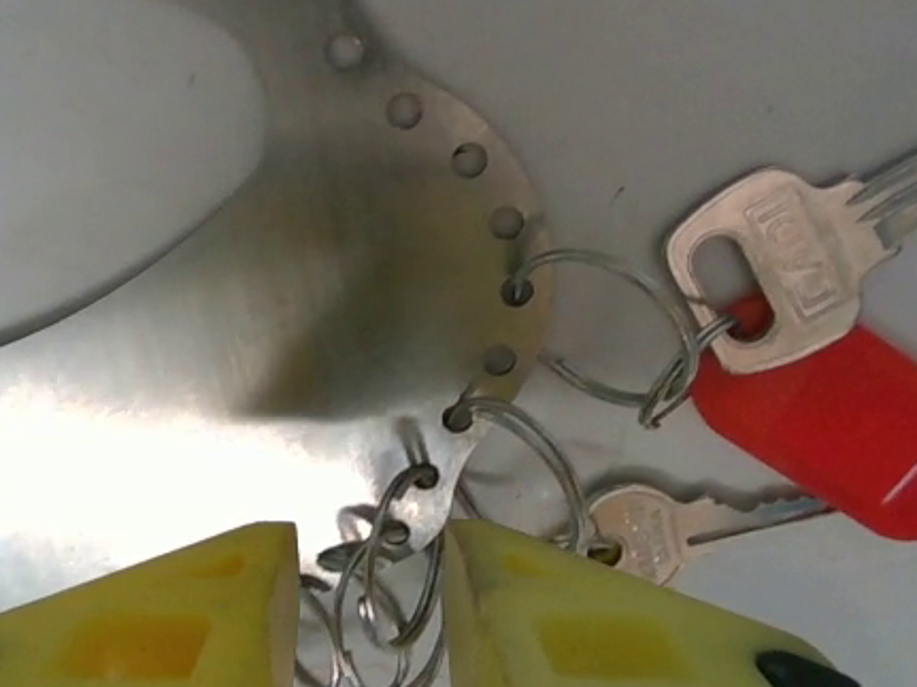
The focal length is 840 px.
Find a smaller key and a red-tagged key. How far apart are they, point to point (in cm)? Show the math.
Smaller key: pixel (660, 530), depth ≈ 12.1 cm
Red-tagged key: pixel (856, 422), depth ≈ 11.1 cm
Difference across the image ≈ 2.9 cm
Depth difference = 12.1 - 11.1 = 1.0 cm
Distance = √(difference across the image² + depth difference²) = √(2.9² + 1.0²) = 3.1 cm
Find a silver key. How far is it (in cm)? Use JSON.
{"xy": [813, 241], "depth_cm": 10.4}
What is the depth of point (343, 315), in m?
0.108
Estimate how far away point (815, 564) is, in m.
0.124
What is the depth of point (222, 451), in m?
0.116
